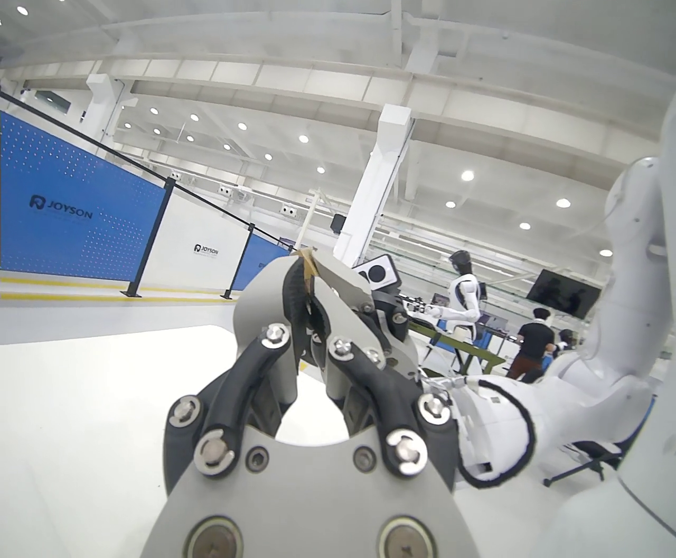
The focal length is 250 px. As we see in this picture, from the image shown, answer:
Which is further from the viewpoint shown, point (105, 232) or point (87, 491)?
point (105, 232)

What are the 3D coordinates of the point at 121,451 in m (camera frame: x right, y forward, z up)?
(-0.226, 0.269, -0.193)

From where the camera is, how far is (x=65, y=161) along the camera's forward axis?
5.059 ft

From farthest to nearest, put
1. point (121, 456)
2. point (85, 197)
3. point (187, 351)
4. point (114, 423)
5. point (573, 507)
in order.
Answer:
1. point (85, 197)
2. point (187, 351)
3. point (114, 423)
4. point (121, 456)
5. point (573, 507)

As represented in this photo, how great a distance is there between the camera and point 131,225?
6.908 ft

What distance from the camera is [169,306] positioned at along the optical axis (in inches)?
95.86

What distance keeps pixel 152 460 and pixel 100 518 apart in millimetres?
80

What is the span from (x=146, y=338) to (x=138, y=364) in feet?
0.344

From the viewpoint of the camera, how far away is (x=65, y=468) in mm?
221

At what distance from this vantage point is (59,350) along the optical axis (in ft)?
1.228

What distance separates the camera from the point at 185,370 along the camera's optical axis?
479 millimetres

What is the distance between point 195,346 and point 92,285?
2.099 m

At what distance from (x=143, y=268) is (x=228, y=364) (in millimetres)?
2325

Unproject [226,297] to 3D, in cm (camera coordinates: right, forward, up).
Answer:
(-134.6, 365.5, -22.8)

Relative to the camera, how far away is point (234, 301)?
3.650m

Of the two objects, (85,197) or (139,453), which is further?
(85,197)

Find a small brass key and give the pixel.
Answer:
(308, 258)

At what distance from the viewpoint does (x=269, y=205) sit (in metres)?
6.771
